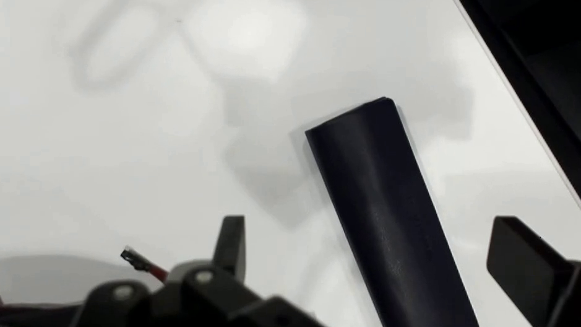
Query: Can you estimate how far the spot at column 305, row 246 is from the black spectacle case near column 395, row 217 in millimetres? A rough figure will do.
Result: 77
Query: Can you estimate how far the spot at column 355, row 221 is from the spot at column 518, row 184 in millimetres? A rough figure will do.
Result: 111
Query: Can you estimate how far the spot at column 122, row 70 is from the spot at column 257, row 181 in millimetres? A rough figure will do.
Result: 127
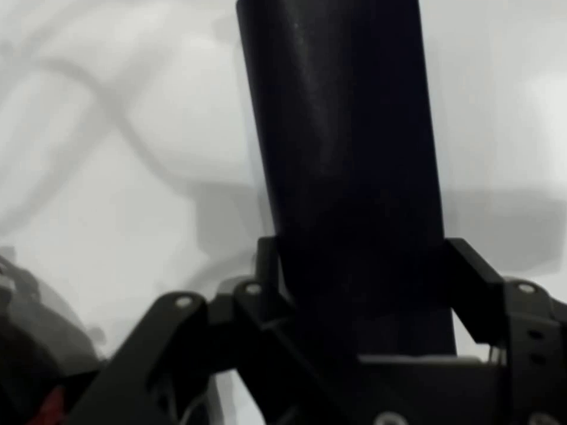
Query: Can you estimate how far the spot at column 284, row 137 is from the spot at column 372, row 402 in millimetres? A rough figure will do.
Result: 88
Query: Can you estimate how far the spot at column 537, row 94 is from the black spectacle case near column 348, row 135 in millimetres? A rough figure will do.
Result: 79
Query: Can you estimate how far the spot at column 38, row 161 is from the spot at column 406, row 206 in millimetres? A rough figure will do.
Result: 155
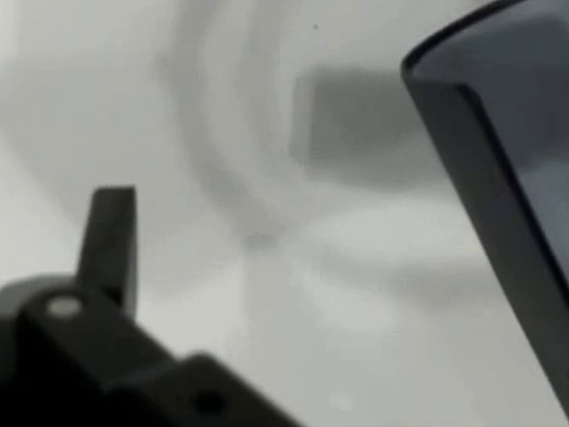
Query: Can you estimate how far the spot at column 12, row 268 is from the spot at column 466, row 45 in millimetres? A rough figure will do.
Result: 132
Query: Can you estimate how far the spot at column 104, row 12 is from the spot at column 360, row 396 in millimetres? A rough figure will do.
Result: 116
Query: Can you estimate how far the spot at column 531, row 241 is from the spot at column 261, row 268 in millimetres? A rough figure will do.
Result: 66
